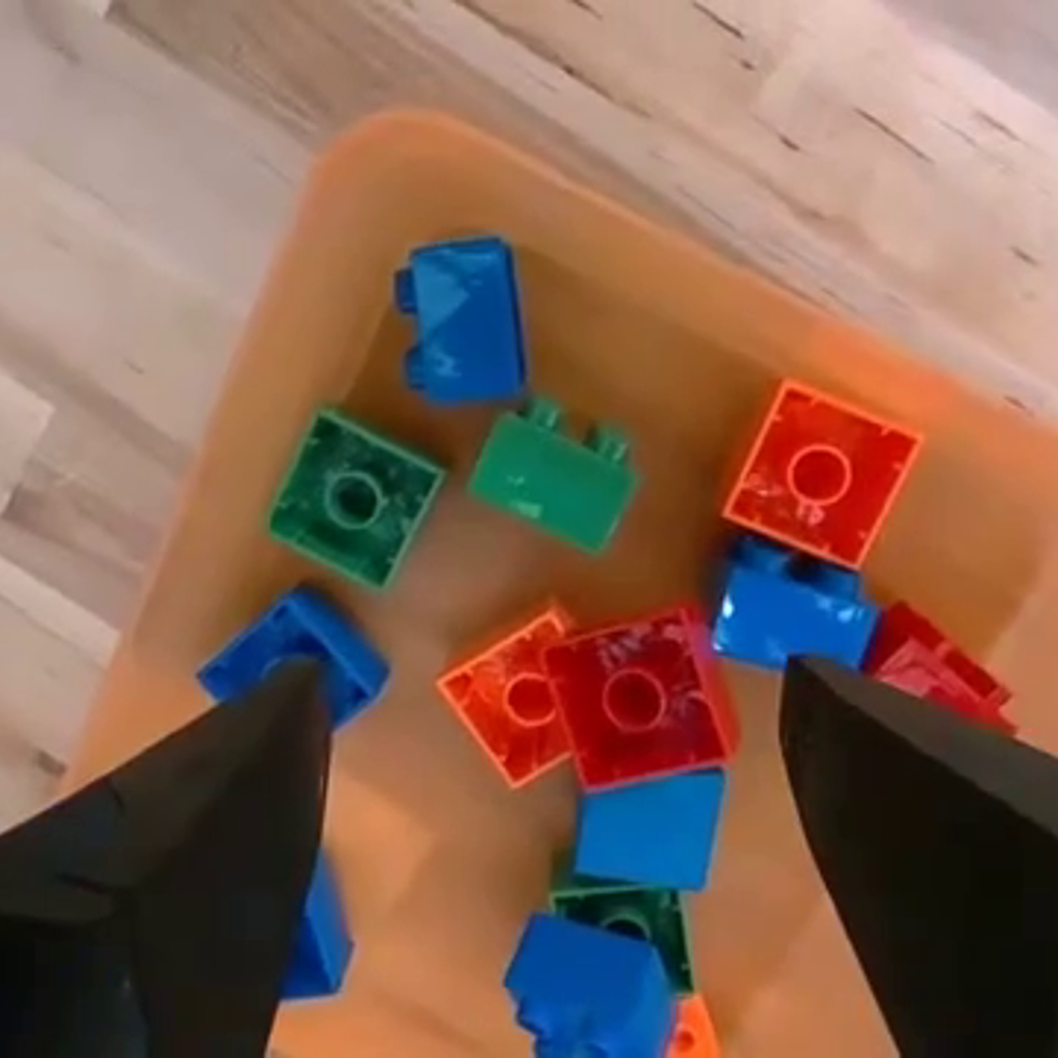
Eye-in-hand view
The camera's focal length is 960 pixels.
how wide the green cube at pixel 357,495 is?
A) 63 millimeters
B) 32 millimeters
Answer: B
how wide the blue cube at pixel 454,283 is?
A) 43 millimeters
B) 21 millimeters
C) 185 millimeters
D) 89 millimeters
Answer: B
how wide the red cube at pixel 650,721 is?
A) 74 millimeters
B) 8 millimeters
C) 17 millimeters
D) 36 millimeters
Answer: D
